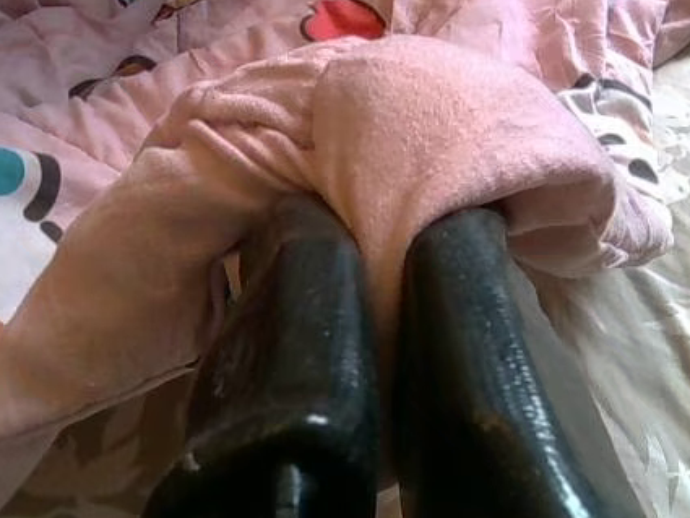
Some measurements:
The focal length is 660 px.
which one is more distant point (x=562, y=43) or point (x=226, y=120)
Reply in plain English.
Between point (x=562, y=43) and point (x=226, y=120), the object deeper in the scene is point (x=562, y=43).

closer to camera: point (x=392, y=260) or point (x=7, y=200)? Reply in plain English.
Weighing point (x=392, y=260) against point (x=7, y=200) for camera distance, the nearer is point (x=392, y=260).

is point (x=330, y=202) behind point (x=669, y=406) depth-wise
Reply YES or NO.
NO

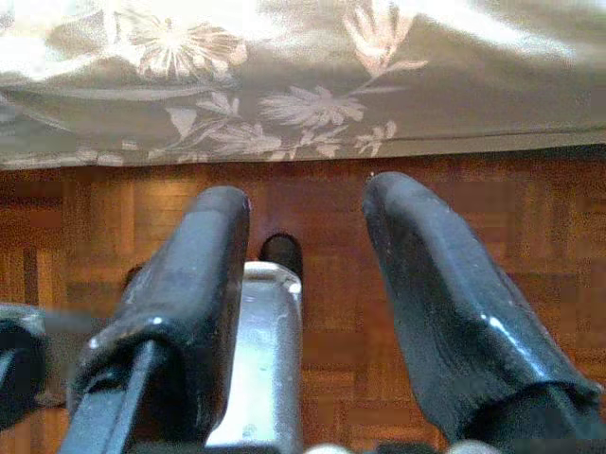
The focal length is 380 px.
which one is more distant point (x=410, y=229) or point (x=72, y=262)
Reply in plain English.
Between point (x=410, y=229) and point (x=72, y=262), the object deeper in the scene is point (x=72, y=262).

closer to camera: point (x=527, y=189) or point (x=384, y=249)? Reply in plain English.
Weighing point (x=527, y=189) against point (x=384, y=249) for camera distance, the nearer is point (x=384, y=249).

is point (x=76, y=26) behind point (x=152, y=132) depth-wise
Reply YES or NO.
NO

